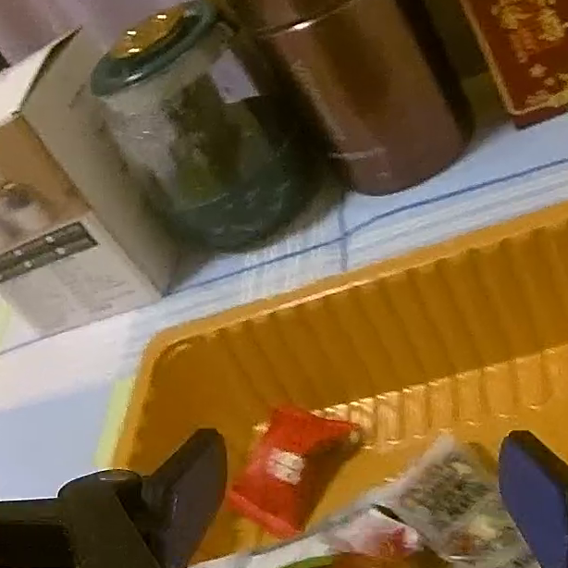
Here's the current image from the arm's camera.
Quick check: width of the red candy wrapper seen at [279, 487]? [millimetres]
I'd put it at 40 mm.
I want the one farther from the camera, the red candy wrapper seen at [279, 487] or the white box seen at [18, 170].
The white box is the farther one.
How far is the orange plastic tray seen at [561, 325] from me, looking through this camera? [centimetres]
The camera is 31.8 cm from the orange plastic tray seen at [561, 325].
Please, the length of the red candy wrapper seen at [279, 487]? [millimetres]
Somewhere around 62 mm.
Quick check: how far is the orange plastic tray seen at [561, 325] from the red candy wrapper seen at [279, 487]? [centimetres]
Roughly 15.5 cm.
